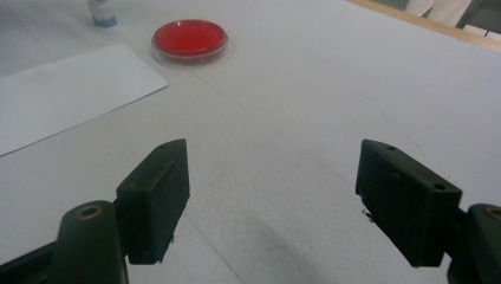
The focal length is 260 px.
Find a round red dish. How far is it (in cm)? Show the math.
Position in the image: (188, 38)
Opposite edges: (153, 38), (226, 38)
Size in pixels = 226 - 153 = 73 px
Physical size: about 7.6 cm
Depth = focal length * physical size / size in pixels = 260 * 7.6 / 73 = 27.1 cm
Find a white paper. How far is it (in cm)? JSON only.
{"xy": [59, 94], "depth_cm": 22.2}
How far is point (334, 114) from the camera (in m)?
0.22
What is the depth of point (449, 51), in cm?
29.8
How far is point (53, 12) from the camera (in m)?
0.33
